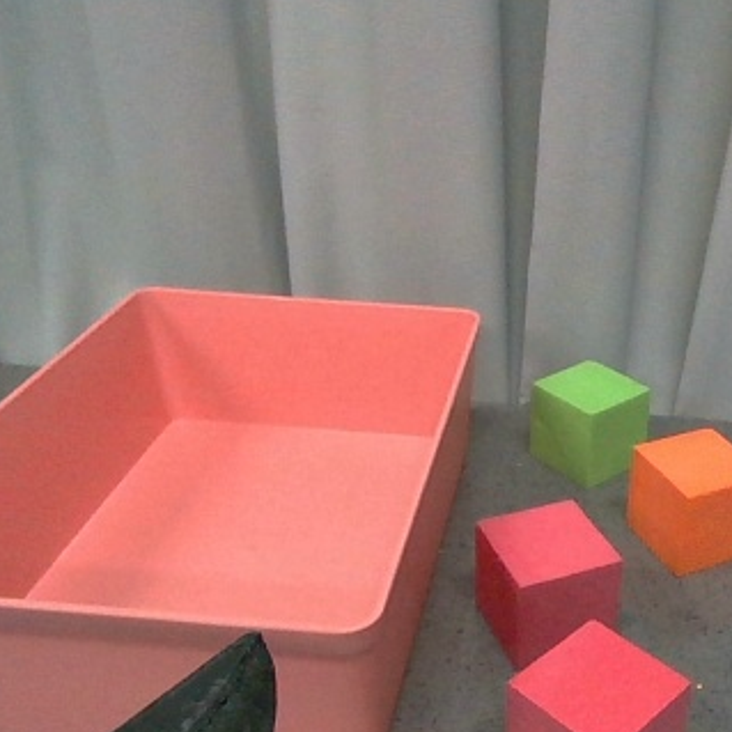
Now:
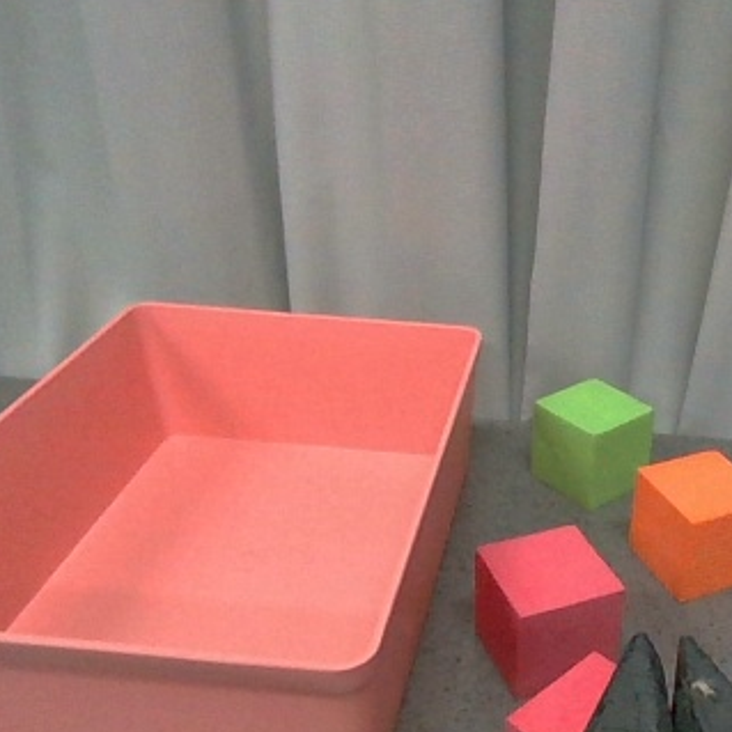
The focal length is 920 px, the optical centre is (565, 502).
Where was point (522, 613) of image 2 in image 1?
[521, 584]
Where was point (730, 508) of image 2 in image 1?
[726, 484]
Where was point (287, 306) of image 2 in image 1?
[289, 291]
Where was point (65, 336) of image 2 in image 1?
[69, 323]
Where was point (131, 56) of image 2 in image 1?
[134, 45]
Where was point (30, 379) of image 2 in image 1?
[36, 365]
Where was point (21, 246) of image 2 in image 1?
[26, 235]
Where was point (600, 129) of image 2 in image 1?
[595, 114]
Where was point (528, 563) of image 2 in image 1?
[528, 536]
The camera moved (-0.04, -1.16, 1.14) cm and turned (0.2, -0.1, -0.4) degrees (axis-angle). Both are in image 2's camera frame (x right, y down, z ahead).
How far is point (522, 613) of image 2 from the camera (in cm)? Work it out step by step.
In image 1: (521, 584)
Lens distortion: small
With the camera's turn undone = (521, 584) rotated by (-0.2, 0.1, 0.4) degrees = (522, 587)
Parallax in y = 587 - 613 = -26 px
Pixels from centre = 587 - 502 = 85 px
Depth = (focal length * move down - pixels from centre * move ahead) / parallax = (920 * (-1.16) - 85 * 1.14) / (-26) = (-1067.2 - 96.9) / (-26) = -1164.1 / (-26) = 44.8 cm
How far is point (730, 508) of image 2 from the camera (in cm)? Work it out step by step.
In image 1: (726, 484)
Lens distortion: small
With the camera's turn undone = (726, 484) rotated by (-0.2, 0.1, 0.4) degrees = (728, 488)
Parallax in y = 488 - 508 = -20 px
Pixels from centre = 488 - 502 = -14 px
Depth = (focal length * move down - pixels from centre * move ahead) / parallax = (920 * (-1.16) - (-14) * 1.14) / (-20) = (-1067.2 - (-15.96)) / (-20) = -1051.24 / (-20) = 52.6 cm
